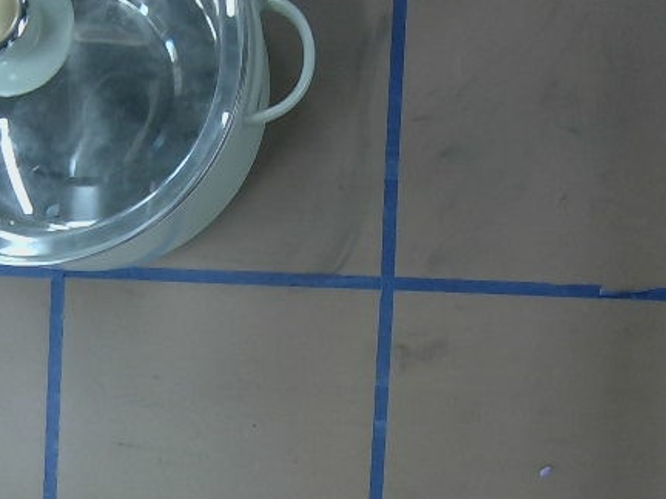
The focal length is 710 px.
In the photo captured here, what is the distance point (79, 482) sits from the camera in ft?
1.70

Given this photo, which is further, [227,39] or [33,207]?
[33,207]

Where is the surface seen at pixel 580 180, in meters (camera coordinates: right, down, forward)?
(0.177, -0.049, 0.525)

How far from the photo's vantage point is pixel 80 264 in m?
0.45

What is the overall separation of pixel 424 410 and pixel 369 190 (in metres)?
0.17

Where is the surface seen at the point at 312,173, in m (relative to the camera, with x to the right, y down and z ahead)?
(-0.015, -0.055, 0.522)

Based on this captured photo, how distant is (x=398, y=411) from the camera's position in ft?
1.71

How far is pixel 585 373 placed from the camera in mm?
525

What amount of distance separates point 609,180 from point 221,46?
0.973 ft

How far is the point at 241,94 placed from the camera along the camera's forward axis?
0.39 m

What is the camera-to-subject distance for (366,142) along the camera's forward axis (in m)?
0.52

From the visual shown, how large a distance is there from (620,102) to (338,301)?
0.25m

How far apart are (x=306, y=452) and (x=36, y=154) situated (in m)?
0.28

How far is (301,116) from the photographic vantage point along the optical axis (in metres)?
0.52

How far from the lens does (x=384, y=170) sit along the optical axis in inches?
20.58

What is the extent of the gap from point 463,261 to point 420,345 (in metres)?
0.07

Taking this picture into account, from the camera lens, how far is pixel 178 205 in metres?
0.39

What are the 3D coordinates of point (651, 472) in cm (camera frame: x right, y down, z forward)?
(23.2, 16.3, 52.5)

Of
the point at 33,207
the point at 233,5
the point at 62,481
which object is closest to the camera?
the point at 233,5

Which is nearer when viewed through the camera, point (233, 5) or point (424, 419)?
point (233, 5)

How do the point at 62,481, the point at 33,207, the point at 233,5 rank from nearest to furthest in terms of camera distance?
the point at 233,5, the point at 33,207, the point at 62,481

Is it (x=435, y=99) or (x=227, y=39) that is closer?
(x=227, y=39)

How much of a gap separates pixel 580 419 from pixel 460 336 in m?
0.11
